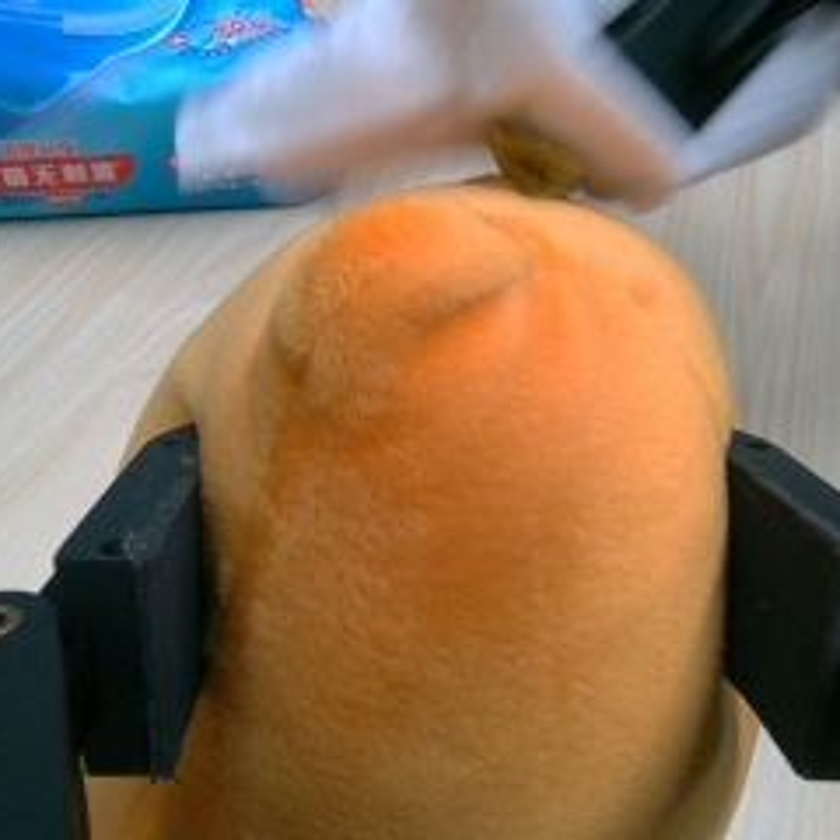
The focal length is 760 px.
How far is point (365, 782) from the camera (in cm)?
7.3
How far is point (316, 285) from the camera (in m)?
0.071
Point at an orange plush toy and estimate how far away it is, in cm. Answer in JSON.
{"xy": [449, 386], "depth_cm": 7.0}
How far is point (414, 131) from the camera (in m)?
0.106
